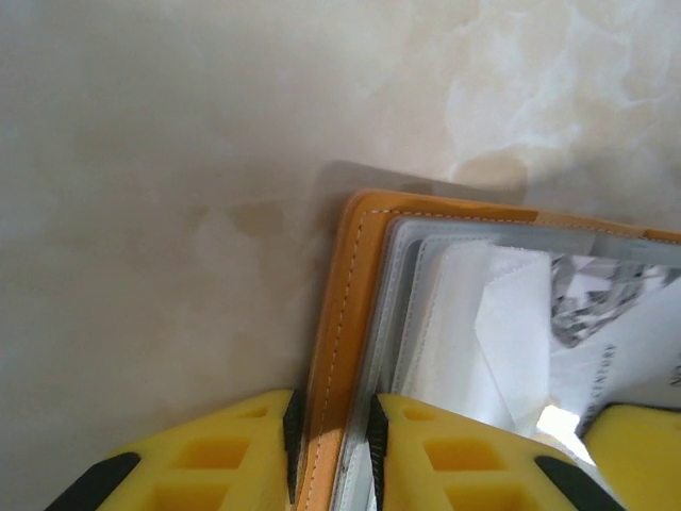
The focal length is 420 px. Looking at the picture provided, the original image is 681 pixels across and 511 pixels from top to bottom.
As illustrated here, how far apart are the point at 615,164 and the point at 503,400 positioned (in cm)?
7.6

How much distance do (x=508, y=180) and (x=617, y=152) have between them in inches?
1.76

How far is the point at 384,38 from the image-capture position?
0.078 metres

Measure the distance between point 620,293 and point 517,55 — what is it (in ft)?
0.245

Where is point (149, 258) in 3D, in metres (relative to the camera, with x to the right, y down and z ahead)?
(-0.031, 0.000, 0.070)

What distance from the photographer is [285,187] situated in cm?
7.8

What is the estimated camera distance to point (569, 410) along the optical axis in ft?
0.441

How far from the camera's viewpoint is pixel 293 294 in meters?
0.086

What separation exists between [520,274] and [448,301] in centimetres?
2.3

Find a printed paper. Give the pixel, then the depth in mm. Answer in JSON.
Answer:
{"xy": [607, 319], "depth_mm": 123}

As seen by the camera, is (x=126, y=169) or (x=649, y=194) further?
(x=649, y=194)

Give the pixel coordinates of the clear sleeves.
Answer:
(426, 309)

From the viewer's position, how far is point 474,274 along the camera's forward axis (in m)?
0.093

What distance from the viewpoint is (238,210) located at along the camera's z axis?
75 mm

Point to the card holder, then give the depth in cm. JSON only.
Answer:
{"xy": [346, 276], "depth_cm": 8.1}

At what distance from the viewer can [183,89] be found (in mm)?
65

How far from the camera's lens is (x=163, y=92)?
0.064 meters

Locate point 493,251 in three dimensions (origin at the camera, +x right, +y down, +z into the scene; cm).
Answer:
(3.6, -0.2, 9.3)

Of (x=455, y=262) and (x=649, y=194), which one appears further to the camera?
(x=649, y=194)

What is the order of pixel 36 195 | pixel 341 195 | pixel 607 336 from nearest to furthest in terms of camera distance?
pixel 36 195
pixel 341 195
pixel 607 336
